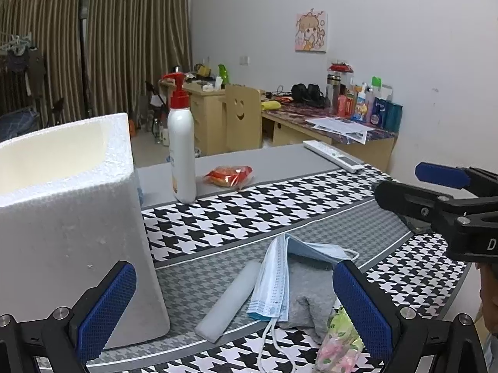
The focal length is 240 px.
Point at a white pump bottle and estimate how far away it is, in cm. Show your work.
Pixel: (182, 152)
Opposite edges: (168, 136), (194, 134)
Size in the image = √((194 − 168)² + (136 − 134)²) = 26 px
Physical size ≈ 3.6 cm
Distance from the camera = focal length × physical size ÷ size in the image = 240 × 3.6 ÷ 26 = 33.2 cm
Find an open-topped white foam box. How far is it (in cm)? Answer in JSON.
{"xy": [50, 233], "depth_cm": 9.2}
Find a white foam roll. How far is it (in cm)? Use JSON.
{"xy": [228, 303], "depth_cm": 20.4}
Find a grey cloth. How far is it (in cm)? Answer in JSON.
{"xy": [306, 295], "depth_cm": 17.6}
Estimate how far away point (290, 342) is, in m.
0.176
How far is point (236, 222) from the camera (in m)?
0.328
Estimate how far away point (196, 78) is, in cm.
255.6
